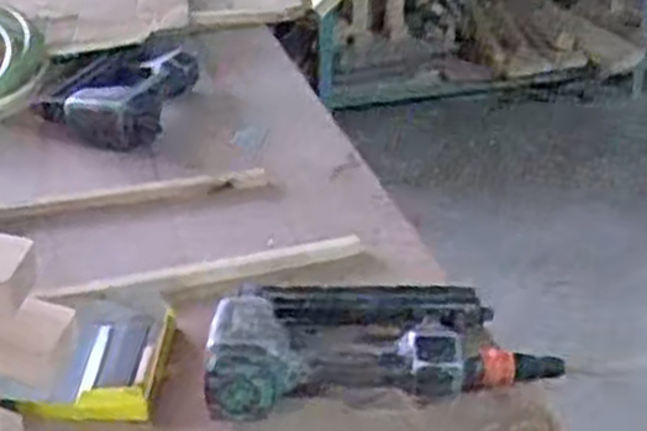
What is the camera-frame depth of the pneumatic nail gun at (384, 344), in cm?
79.0
